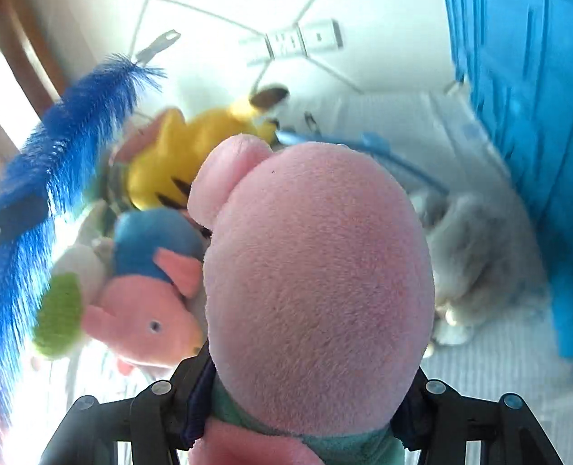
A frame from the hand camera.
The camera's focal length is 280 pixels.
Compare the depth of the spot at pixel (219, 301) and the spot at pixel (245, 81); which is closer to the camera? spot at pixel (219, 301)
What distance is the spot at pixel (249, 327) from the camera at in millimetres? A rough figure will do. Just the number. 65
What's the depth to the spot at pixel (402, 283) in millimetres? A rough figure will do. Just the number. 62
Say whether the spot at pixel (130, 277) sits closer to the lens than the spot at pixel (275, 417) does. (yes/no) No
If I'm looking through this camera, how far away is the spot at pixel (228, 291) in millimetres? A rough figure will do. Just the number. 69
